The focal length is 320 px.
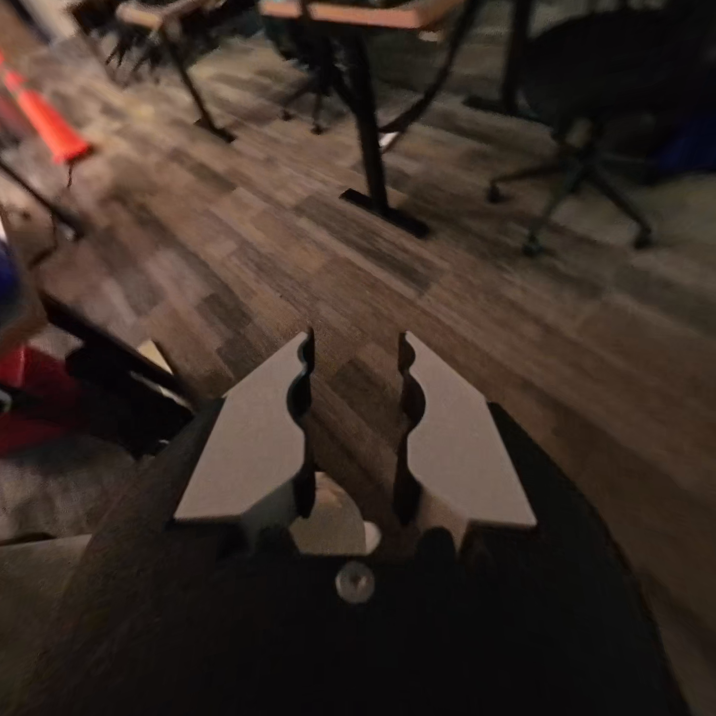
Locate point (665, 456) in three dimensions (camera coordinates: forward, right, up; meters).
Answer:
(0.910, 0.877, -0.283)

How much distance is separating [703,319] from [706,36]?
780 mm

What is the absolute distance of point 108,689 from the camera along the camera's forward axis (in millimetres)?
39

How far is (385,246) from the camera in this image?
1.542 meters

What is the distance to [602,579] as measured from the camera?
54mm

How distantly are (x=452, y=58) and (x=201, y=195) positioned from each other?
5.630 ft

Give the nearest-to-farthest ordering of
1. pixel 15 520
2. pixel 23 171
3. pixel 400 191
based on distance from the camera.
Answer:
pixel 15 520 < pixel 400 191 < pixel 23 171

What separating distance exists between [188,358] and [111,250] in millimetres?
1148

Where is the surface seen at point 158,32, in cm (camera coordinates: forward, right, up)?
(200.4, -124.1, 201.3)

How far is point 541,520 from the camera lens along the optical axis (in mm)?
62

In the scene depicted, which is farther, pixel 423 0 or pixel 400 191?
pixel 400 191

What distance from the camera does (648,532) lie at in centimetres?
83.6

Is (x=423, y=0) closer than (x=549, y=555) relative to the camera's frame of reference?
No

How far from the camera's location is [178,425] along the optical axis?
118.7 cm

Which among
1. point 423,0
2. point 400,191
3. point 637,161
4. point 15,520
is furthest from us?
point 400,191

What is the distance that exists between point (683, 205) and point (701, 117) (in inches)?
11.76

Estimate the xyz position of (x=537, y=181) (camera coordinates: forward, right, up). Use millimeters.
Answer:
(1552, 861, 848)

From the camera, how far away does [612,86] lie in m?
0.941

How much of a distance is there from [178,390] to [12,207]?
2521 mm

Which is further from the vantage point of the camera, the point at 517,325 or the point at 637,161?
the point at 637,161

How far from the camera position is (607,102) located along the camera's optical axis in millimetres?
946

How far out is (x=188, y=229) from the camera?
6.317ft

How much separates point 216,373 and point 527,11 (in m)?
2.181
